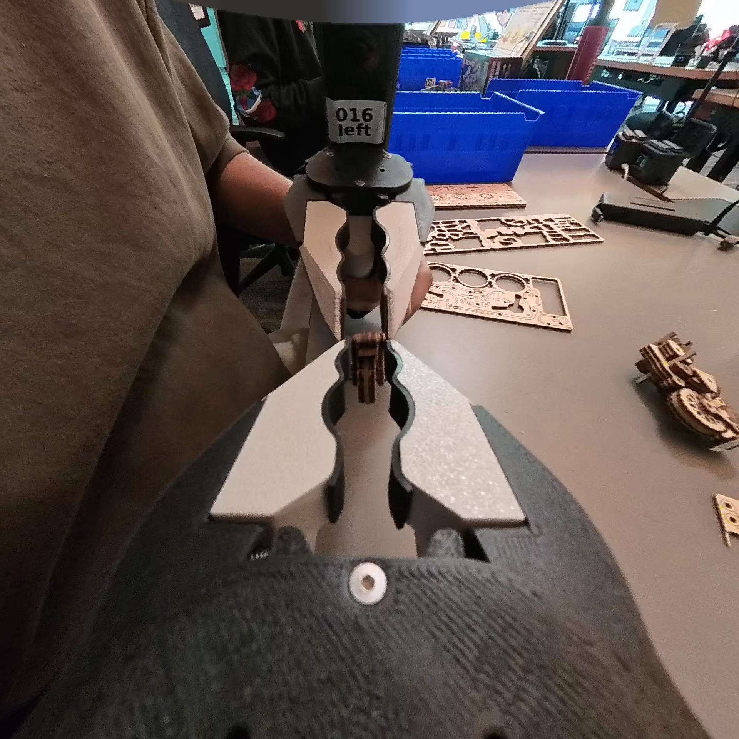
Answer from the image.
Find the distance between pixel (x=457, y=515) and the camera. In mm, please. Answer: 64 mm
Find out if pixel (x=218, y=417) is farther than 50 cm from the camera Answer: No
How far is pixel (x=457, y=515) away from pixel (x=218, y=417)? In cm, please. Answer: 19.5 cm
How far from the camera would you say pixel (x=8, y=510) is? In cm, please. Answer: 10.7 cm
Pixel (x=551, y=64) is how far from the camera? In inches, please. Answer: 123.0 in
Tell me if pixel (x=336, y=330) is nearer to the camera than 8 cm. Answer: No
